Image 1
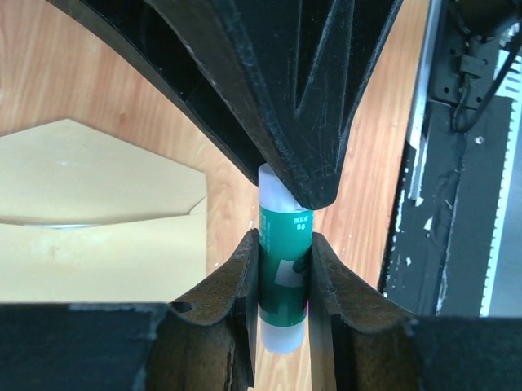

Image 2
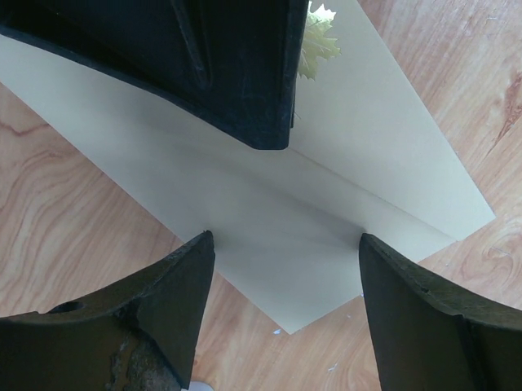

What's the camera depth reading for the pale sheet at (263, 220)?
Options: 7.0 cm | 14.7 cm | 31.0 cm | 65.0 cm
14.7 cm
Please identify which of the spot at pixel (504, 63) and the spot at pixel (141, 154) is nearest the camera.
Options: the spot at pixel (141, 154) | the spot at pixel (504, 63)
the spot at pixel (504, 63)
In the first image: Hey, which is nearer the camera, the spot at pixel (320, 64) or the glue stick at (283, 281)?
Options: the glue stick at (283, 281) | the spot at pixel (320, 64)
the spot at pixel (320, 64)
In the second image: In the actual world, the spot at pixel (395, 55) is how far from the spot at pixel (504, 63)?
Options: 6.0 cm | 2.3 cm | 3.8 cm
3.8 cm
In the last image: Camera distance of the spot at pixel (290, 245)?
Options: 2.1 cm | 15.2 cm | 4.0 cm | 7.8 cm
15.2 cm
